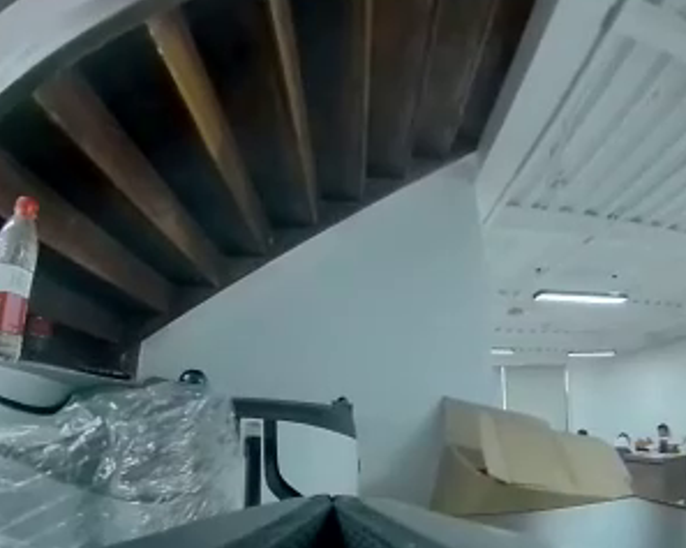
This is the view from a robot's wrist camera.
Query: Do you think the spot at pixel (x=56, y=271) or the spot at pixel (x=594, y=257) is closer to the camera? Tell me briefly.
Result: Pretty sure it's the spot at pixel (x=56, y=271).
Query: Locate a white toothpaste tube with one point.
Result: No white toothpaste tube in view, so I can't say.
Query: Could you check which is nearer to the camera, the bottle near (x=5, y=283) or the spot at pixel (x=504, y=213)? Tell me briefly.
Result: the bottle near (x=5, y=283)
Query: Please estimate how far the spot at pixel (x=114, y=334) lies from the spot at pixel (x=213, y=297). Round it. Tell me briefly.
Result: approx 0.5 m
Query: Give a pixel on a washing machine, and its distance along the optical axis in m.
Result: I'd need a view that shows the washing machine, and this one doesn't.
